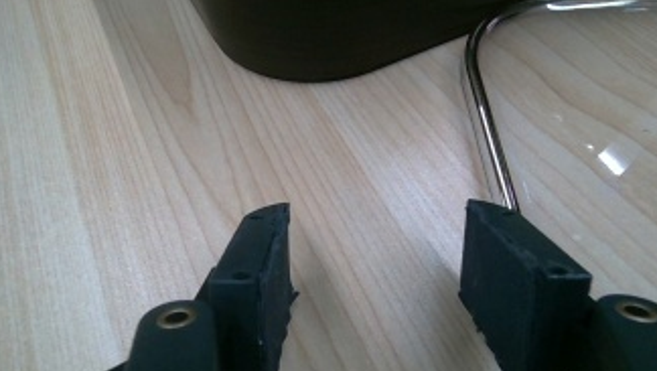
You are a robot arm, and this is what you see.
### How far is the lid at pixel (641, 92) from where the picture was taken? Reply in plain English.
I'd estimate 139 mm.

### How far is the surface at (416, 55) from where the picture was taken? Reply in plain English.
I'd estimate 155 mm.

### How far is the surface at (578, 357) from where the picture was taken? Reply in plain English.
I'd estimate 64 mm.

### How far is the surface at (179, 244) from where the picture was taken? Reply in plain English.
I'd estimate 118 mm.

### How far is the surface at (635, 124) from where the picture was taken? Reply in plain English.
I'd estimate 132 mm.

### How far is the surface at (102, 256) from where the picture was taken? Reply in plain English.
I'd estimate 117 mm.

